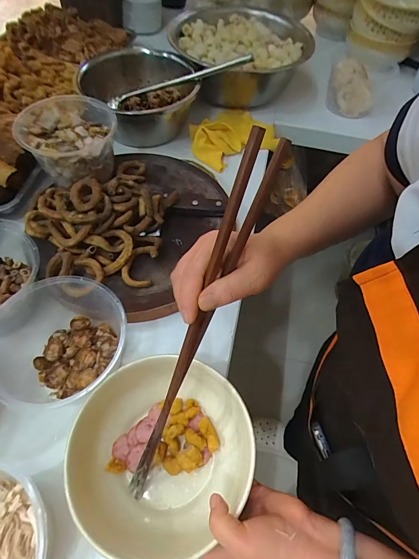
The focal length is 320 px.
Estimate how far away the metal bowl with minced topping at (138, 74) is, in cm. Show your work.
Edges: (76, 84), (200, 84)
Real span across the line of sight ~ 28.6 cm
Span in pixels = 200 - 76 = 124 px
Distance = focal length * real span / span in pixels = 320 * 28.6 / 124 = 73.8 cm
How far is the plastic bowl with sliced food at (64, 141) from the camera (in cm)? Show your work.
Edges: (12, 131), (116, 131)
Real span across the line of sight ~ 18.8 cm
Span in pixels = 116 - 12 = 104 px
Distance = focal length * real span / span in pixels = 320 * 18.8 / 104 = 57.8 cm
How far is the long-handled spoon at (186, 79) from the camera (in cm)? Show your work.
Edges: (110, 105), (253, 55)
Real span across the line of sight ~ 33.8 cm
Span in pixels = sqrt((253 - 110)**2 + (105 - 55)**2) = 151 px
Distance = focal length * real span / span in pixels = 320 * 33.8 / 151 = 71.6 cm
